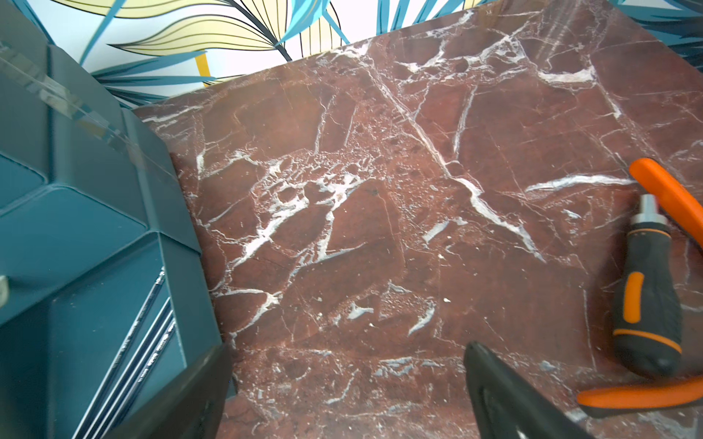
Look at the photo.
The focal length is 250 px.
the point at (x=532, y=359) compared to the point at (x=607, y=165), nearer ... The point at (x=532, y=359)
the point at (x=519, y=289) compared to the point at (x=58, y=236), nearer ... The point at (x=58, y=236)
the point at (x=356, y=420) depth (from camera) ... 0.208m
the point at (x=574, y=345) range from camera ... 0.206m
